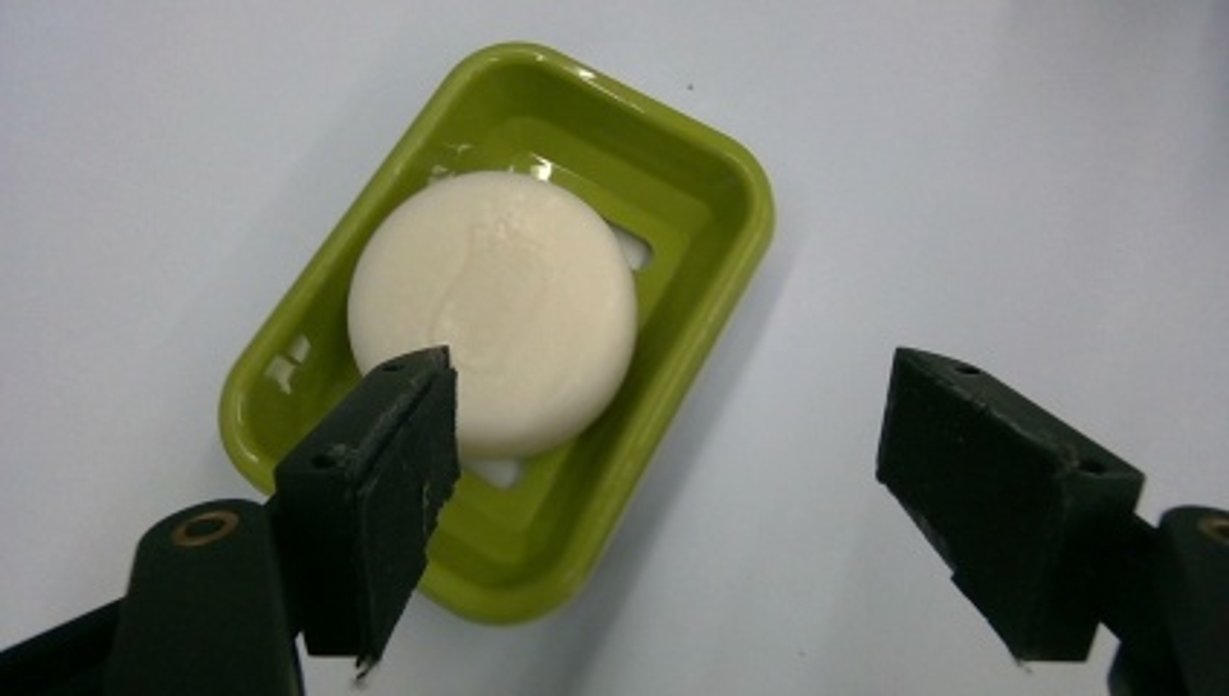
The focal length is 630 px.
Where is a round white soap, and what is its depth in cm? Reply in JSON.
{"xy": [494, 274], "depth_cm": 14.2}
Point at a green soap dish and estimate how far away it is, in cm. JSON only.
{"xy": [526, 114], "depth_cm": 18.4}
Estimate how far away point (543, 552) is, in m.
0.151
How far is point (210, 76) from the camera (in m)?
0.208
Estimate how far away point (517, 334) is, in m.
0.140
